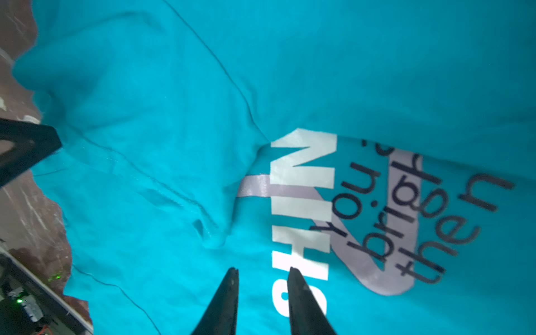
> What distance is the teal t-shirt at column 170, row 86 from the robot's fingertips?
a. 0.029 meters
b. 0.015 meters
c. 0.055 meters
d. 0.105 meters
d
